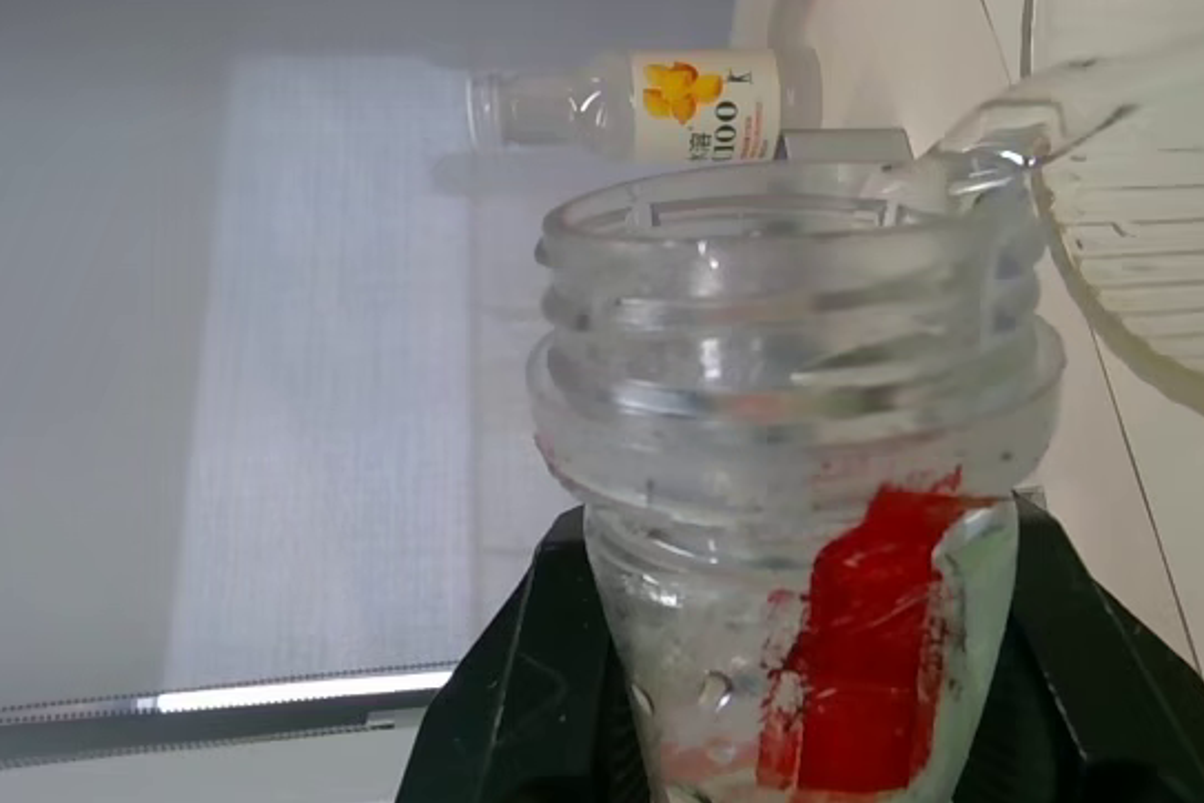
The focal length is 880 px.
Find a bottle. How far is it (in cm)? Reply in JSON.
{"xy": [644, 105], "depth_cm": 47.6}
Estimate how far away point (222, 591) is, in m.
0.67
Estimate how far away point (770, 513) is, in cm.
5.9
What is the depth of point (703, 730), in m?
0.06
